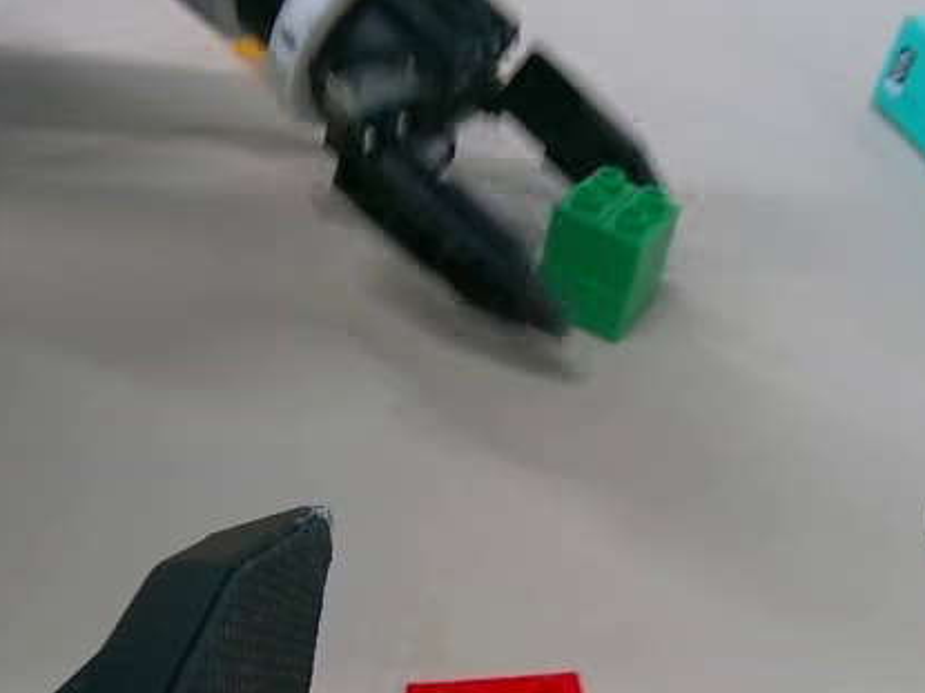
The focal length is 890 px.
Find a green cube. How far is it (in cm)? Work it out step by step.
Pixel: (609, 241)
Edges: (584, 327), (626, 180)
Size in pixels = sqrt((626 - 584)**2 + (327 - 180)**2) = 153 px
Actual size ~ 4.7 cm
Distance = focal length * actual size / size in pixels = 890 * 4.7 / 153 = 27.3 cm
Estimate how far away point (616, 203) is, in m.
0.264
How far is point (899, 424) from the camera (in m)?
0.274
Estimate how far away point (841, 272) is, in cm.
32.9
